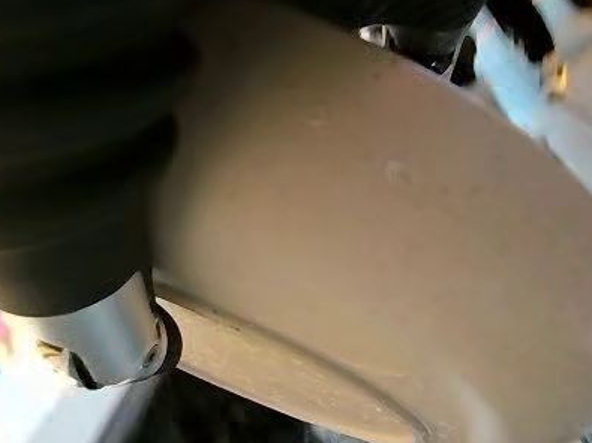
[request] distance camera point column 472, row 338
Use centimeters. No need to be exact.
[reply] 9cm
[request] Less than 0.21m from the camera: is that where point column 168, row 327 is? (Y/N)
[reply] Y
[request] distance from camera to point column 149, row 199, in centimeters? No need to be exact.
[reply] 8cm
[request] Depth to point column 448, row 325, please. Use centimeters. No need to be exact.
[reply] 9cm
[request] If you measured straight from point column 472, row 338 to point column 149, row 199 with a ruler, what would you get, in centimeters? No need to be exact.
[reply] 6cm
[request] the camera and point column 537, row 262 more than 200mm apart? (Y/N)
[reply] N
